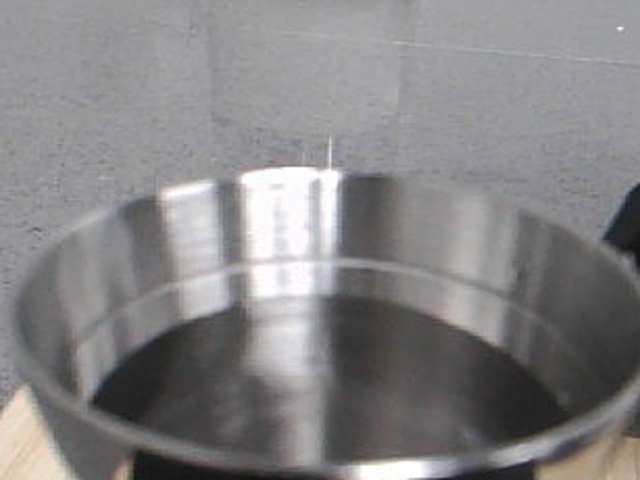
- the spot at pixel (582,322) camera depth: 0.082 meters
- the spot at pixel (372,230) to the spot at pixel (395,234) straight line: 0.002 meters
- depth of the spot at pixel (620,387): 0.074 meters
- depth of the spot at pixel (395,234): 0.093 meters
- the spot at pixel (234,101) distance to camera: 0.630 meters
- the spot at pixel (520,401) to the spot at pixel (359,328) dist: 0.016 meters
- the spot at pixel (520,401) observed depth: 0.088 meters
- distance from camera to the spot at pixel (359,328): 0.094 meters
